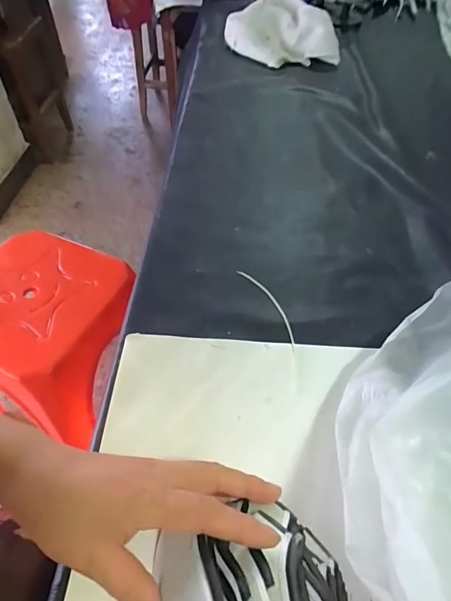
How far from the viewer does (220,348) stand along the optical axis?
407 mm

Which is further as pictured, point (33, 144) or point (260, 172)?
point (33, 144)

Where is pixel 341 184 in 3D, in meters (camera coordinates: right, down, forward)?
(0.168, -0.169, 0.585)

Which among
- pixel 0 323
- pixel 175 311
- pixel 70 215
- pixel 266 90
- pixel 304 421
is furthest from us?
pixel 70 215

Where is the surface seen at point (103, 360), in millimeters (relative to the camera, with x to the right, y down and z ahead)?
(-371, 182, 1245)

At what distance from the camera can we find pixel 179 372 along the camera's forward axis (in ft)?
1.27

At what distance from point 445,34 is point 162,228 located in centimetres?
88.5

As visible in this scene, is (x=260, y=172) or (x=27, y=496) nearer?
(x=27, y=496)

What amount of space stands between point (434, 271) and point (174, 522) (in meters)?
0.37

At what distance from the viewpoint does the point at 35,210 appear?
1.74 meters

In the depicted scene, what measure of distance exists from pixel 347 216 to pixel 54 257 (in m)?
0.57

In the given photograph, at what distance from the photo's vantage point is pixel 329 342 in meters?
0.41

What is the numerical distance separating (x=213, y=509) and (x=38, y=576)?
26.1cm

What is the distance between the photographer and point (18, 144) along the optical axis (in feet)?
5.98

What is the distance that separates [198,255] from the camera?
49.0cm

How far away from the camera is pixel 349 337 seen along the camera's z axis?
1.371 feet

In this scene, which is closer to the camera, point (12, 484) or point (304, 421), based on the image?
point (12, 484)

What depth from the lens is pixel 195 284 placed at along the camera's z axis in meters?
0.46

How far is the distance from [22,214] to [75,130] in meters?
0.61

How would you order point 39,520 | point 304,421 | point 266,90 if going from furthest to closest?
point 266,90 > point 304,421 > point 39,520

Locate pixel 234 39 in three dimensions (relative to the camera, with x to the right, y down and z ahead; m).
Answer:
(0.019, -0.559, 0.859)

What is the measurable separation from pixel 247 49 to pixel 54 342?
2.383ft

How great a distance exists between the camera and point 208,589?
0.22 metres
